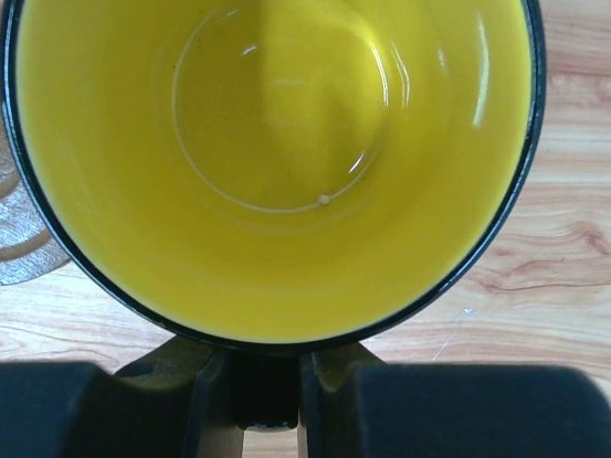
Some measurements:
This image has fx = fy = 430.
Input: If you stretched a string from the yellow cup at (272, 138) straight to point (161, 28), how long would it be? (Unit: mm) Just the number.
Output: 44
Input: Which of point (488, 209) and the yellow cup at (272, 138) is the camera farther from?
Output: yellow cup at (272, 138)
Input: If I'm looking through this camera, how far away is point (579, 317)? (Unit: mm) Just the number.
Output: 185
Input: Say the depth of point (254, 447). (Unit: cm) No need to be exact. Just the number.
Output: 20
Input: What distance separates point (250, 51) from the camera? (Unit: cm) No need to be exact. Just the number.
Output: 13
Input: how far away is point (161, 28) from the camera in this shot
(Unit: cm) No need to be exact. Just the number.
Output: 11
